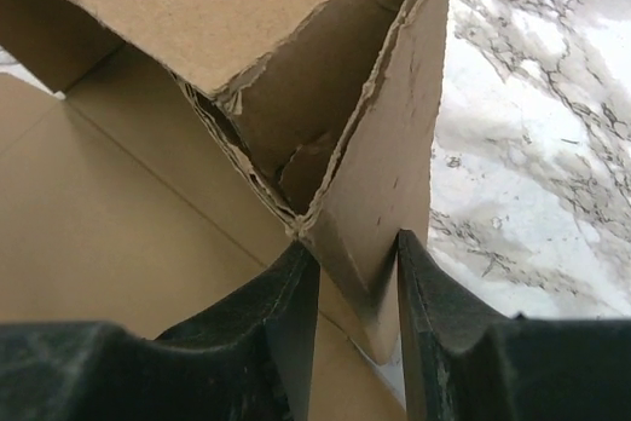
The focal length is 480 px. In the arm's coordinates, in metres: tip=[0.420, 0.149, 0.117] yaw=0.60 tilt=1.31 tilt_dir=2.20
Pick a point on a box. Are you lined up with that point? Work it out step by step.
Box: pixel (238, 39)
Where the gripper would land if lowered straight down: (362, 241)
Offset right in the image ≈ -0.007 m
Offset up in the image ≈ 0.004 m
Image right, in the arm's axes = (cos(yaw), sin(yaw)) = (cos(0.60), sin(0.60)) = (0.825, 0.565)
Image up, in the arm's axes = (-sin(yaw), cos(yaw)) = (-0.565, 0.825)
Move = offset right * image right + offset up * image up = -0.007 * (0.825, 0.565) + 0.004 * (-0.565, 0.825) = (-0.008, -0.001) m
Goal = tip + move = (0.420, 0.149) + (-0.008, -0.001) = (0.412, 0.148) m
Distance to move = sqrt((-0.008)^2 + (-0.001)^2) = 0.008 m
Lined up (within 0.02 m)? 0.008 < 0.02, so yes
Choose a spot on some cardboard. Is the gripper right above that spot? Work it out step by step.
Cardboard: pixel (289, 3)
Where the gripper would land if lowered straight down: (362, 241)
Offset right in the image ≈ -0.001 m
Offset up in the image ≈ 0.011 m
Image right, in the arm's axes = (cos(yaw), sin(yaw)) = (cos(0.60), sin(0.60)) = (0.825, 0.565)
Image up, in the arm's axes = (-sin(yaw), cos(yaw)) = (-0.565, 0.825)
Move = offset right * image right + offset up * image up = -0.001 * (0.825, 0.565) + 0.011 * (-0.565, 0.825) = (-0.007, 0.009) m
Goal = tip + move = (0.420, 0.149) + (-0.007, 0.009) = (0.413, 0.158) m
Distance to move = sqrt((-0.007)^2 + 0.009^2) = 0.011 m
Lined up (within 0.02 m)? 0.011 < 0.02, so yes
